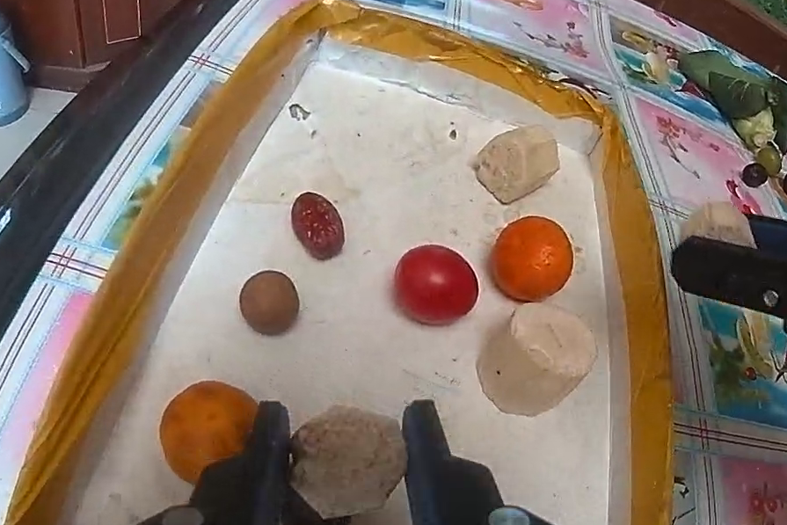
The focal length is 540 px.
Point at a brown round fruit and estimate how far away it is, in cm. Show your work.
Position in the image: (268, 299)
Opposite edges: (269, 270), (269, 335)
Size in the image = 335 - 270 = 65 px
True size ≈ 2.3 cm
Depth = focal length * true size / size in the image = 540 * 2.3 / 65 = 19.1 cm
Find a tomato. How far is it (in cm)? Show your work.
Position in the image: (435, 284)
Opposite edges: (391, 285), (478, 285)
Size in the image = 478 - 391 = 87 px
True size ≈ 3.3 cm
Depth = focal length * true size / size in the image = 540 * 3.3 / 87 = 20.5 cm
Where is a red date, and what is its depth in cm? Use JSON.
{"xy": [316, 224], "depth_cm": 21.3}
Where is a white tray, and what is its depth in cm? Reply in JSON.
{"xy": [403, 130], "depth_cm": 27.7}
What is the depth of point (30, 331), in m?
0.178
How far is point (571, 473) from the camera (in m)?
0.180
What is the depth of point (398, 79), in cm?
29.3
